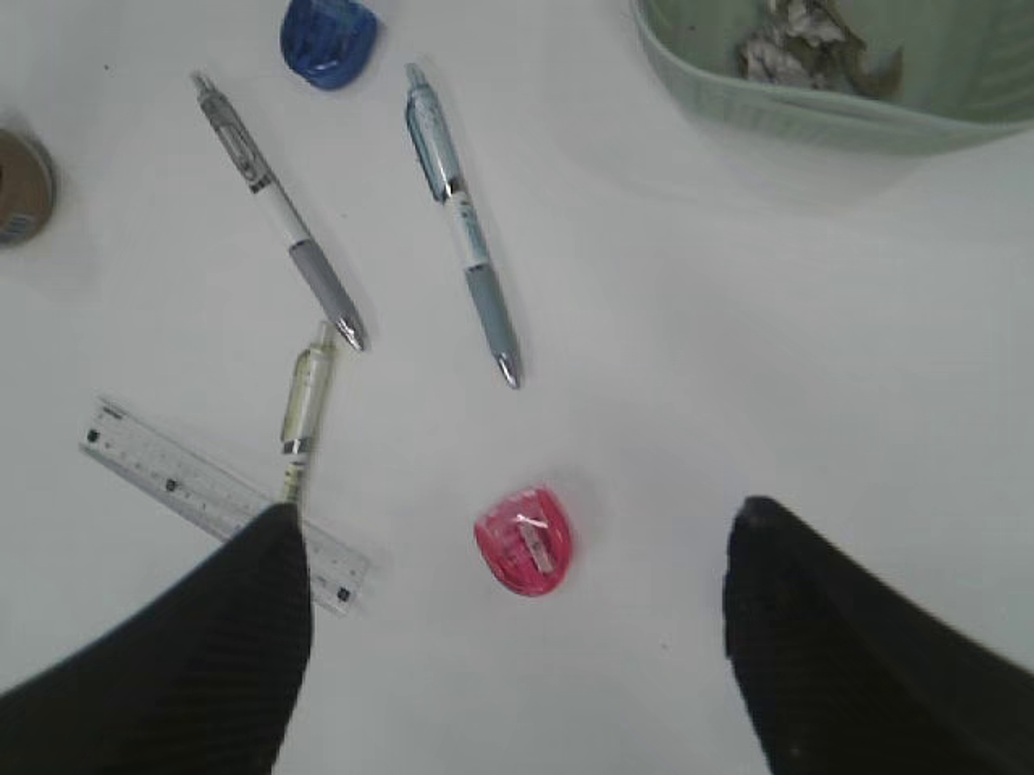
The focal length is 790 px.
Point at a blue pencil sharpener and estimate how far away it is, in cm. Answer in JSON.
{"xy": [328, 36], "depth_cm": 35.0}
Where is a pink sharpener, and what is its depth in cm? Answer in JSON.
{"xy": [522, 536], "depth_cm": 33.9}
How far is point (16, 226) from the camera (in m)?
0.377
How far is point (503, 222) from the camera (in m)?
0.355
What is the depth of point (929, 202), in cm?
32.4
